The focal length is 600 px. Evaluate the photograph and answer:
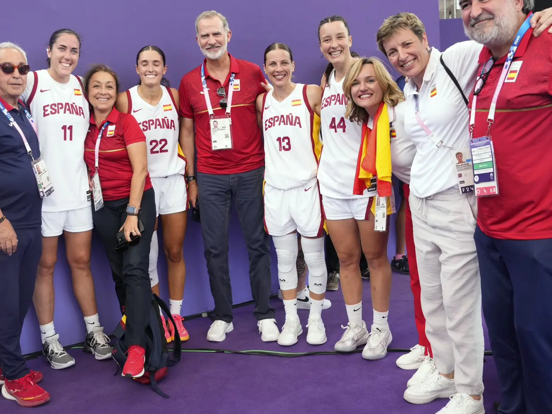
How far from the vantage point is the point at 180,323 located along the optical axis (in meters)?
3.86

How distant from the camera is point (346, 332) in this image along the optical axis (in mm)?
3466

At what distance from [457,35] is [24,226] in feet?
19.9

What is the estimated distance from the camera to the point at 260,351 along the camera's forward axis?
350 centimetres

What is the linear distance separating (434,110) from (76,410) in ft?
7.00

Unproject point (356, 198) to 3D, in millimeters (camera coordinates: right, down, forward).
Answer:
(424, -44, 3179)

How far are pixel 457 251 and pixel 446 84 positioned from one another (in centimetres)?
67

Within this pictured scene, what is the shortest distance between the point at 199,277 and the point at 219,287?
1.78 feet

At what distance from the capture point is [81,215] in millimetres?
3387

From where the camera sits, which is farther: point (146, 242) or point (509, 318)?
point (146, 242)

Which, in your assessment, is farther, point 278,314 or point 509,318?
point 278,314

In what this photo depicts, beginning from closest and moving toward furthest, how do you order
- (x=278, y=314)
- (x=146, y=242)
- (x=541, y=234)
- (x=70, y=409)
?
(x=541, y=234) < (x=70, y=409) < (x=146, y=242) < (x=278, y=314)

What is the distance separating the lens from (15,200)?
2910 millimetres

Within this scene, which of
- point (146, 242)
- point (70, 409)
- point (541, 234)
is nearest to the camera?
point (541, 234)

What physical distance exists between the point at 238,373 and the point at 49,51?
2.08 metres

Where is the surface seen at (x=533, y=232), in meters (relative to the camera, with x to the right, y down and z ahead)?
(0.82, 0.08, 1.95)

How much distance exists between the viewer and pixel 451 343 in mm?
2749

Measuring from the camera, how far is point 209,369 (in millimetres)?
3287

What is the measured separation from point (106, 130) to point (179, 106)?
625mm

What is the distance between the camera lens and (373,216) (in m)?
3.15

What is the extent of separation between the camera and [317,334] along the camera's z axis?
3.57m

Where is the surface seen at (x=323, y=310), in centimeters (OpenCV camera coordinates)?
(34, 74, 427)

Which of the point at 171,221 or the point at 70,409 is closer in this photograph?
the point at 70,409
